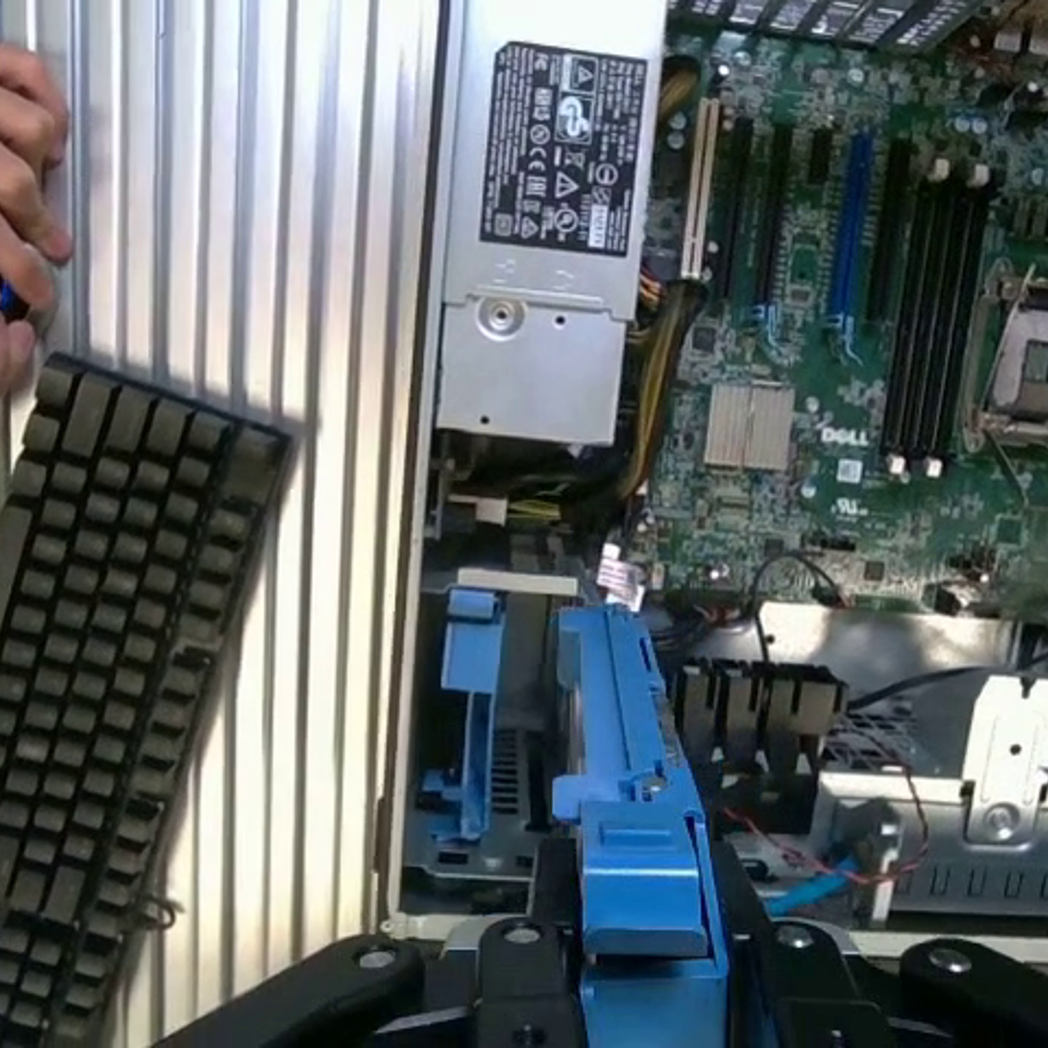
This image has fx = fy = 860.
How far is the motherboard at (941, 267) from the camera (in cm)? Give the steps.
Actual size ~ 29.5 cm
Endpoints: (928, 607), (950, 49)
Apparent size = sqrt((950 - 928)**2 + (607 - 49)**2) = 558 px
Distance = focal length * actual size / apparent size = 860 * 29.5 / 558 = 45.5 cm
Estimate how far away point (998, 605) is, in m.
0.489
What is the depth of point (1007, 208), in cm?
45.0
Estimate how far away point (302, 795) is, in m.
0.504
